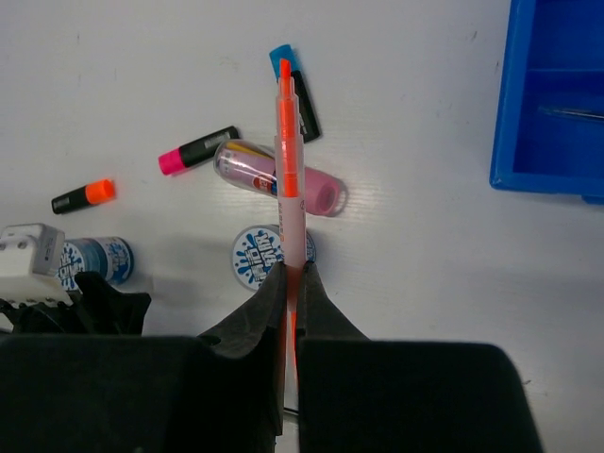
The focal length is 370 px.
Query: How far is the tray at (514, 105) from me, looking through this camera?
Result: around 10.3 in
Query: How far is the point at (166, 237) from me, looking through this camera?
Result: around 18.2 in
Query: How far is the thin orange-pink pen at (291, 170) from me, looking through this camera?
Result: around 5.1 in
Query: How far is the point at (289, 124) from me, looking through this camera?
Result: around 4.9 in
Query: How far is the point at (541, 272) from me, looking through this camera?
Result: around 13.0 in
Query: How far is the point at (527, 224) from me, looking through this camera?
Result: around 13.1 in
